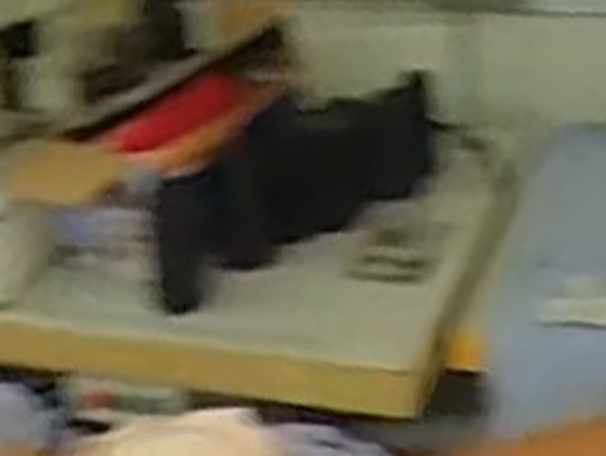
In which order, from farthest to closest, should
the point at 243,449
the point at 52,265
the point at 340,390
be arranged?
the point at 52,265 > the point at 340,390 > the point at 243,449

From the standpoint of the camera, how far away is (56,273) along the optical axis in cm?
126.9

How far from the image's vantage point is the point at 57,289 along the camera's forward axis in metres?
1.267

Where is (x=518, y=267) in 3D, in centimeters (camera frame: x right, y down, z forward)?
(19.7, 3.6, 122.4)

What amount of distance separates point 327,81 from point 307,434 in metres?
0.861

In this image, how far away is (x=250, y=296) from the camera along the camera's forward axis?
123.6cm

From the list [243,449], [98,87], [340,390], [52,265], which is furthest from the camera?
[98,87]

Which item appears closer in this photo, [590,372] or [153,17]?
[590,372]

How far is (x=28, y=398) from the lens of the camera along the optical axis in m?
1.180

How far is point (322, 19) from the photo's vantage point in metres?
1.643

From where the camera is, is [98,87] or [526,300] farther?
[98,87]

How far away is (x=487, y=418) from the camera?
3.978 ft

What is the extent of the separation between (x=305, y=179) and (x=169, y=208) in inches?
5.77

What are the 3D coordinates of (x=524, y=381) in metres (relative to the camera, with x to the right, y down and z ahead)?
(0.196, 0.136, 1.192)

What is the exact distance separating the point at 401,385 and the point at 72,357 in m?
0.314

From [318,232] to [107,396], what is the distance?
0.858 feet

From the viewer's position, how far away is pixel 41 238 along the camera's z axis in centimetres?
123.8

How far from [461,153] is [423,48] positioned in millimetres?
269

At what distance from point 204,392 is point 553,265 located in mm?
335

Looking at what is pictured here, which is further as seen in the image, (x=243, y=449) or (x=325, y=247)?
(x=325, y=247)

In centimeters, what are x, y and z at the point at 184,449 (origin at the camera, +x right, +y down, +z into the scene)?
(-8.5, 15.9, 96.4)

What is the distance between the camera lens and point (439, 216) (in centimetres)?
135.1

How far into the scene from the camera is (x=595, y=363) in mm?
1157
